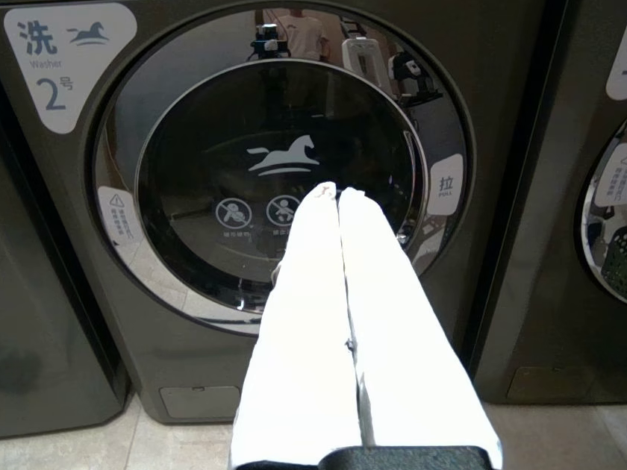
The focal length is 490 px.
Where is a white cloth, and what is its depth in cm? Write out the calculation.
Location: (300, 30)
Endpoints: (280, 36), (326, 39)
Size in the image = √((326 − 280)² + (39 − 36)²) = 46 px
Real size ≈ 5.4 cm
Depth = focal length × real size / size in the image = 490 × 5.4 / 46 = 57.5 cm
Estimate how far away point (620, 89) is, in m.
0.608
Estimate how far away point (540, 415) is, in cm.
101.9
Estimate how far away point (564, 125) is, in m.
0.658
